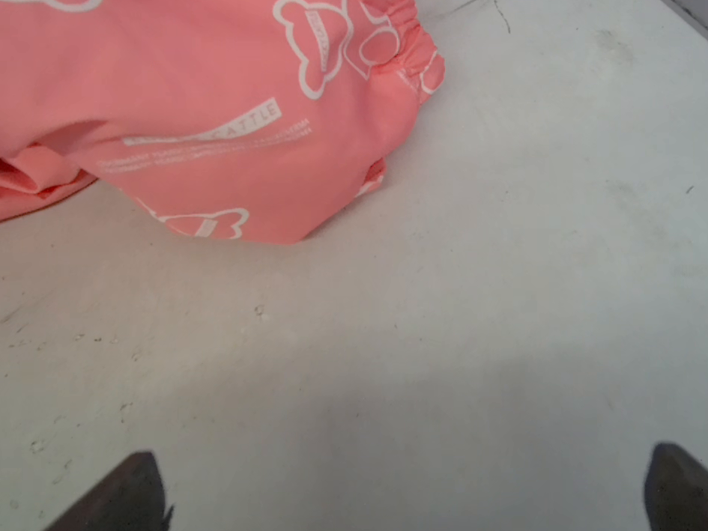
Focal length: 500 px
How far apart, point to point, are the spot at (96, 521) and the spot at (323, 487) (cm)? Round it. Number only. 8
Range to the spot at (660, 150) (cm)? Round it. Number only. 22
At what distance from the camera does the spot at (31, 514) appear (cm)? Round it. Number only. 16
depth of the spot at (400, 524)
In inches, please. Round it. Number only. 6
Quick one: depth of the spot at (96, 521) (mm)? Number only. 86
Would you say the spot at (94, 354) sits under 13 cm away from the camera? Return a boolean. False
